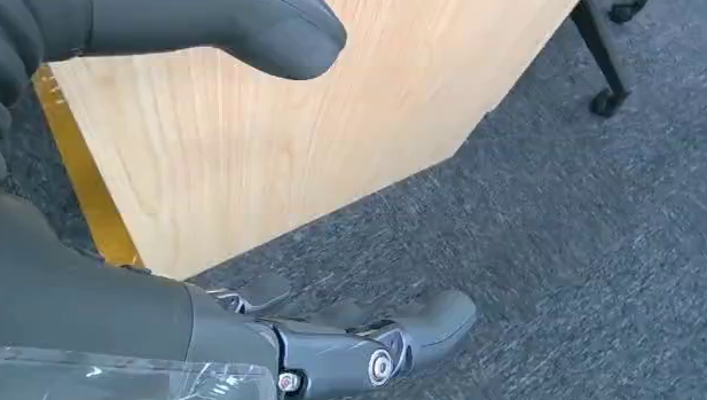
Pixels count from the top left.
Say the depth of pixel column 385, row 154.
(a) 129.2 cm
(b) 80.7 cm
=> b
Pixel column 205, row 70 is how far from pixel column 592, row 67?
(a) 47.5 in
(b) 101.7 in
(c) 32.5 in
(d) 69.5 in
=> a
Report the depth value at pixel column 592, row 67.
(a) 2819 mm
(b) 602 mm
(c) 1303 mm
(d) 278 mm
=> c
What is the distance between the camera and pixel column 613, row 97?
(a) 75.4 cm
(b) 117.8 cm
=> b
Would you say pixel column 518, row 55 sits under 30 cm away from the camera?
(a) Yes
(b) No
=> b
